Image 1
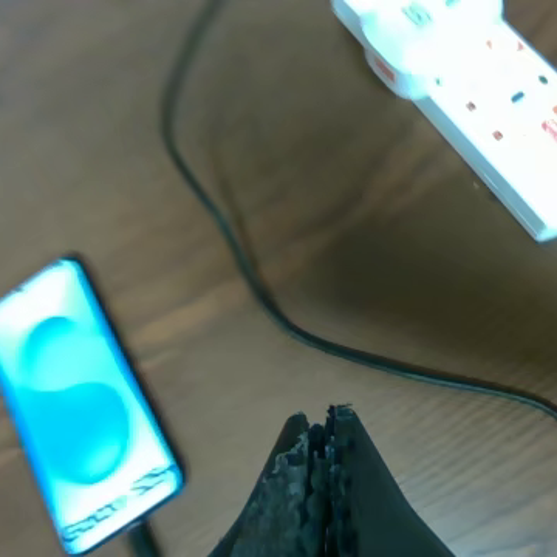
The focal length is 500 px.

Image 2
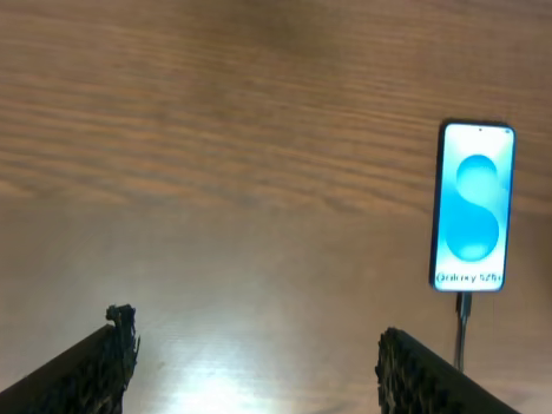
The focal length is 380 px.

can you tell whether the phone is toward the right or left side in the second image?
right

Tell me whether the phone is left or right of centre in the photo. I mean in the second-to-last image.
left

